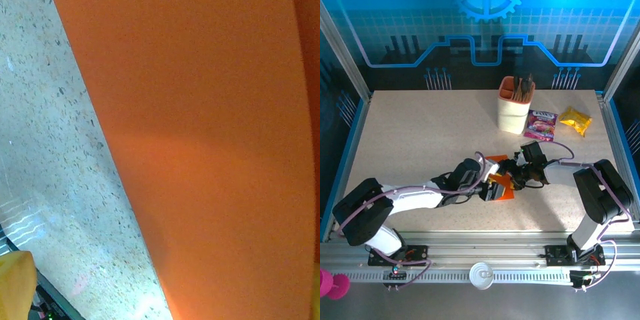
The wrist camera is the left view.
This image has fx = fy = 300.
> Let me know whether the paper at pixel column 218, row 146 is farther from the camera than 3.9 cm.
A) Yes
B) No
A
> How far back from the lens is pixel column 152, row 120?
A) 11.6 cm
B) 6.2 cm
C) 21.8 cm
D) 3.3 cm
A
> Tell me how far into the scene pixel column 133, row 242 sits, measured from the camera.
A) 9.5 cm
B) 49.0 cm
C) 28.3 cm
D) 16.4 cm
D
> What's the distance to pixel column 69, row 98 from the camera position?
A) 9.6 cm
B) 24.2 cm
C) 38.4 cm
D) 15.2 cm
D
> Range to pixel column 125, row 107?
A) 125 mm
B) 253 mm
A
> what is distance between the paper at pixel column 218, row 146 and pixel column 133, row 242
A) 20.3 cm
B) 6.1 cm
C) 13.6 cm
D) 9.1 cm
D
